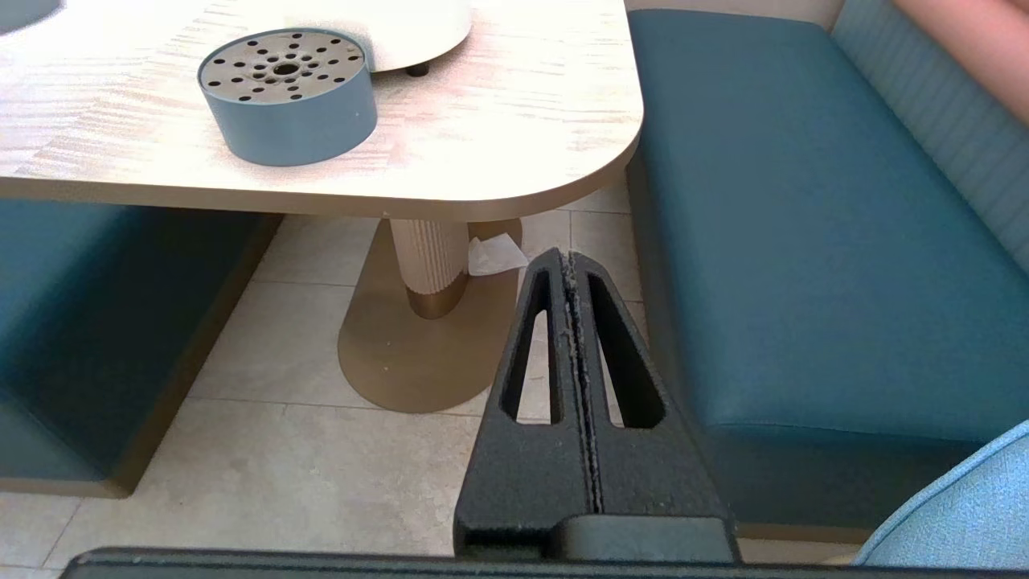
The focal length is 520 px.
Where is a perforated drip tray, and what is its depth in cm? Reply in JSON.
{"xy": [284, 65], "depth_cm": 38.7}
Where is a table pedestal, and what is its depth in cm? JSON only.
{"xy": [427, 322], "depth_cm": 120.7}
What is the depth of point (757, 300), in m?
0.68
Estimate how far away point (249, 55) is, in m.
0.39
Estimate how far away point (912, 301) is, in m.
0.69
